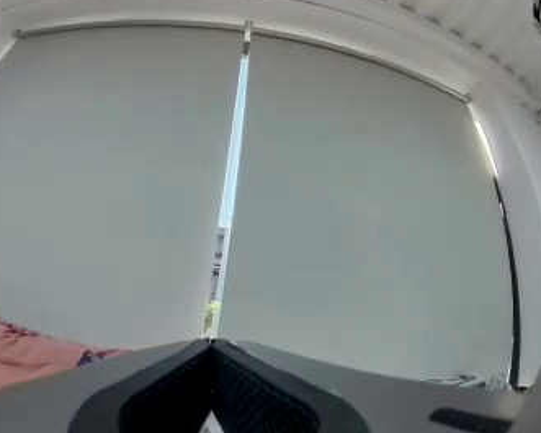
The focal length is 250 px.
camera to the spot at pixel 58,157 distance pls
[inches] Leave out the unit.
29.8
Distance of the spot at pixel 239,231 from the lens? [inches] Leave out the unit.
32.5
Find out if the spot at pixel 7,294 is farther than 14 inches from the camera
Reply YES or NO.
YES.
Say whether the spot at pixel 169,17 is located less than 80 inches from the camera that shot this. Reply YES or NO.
YES.
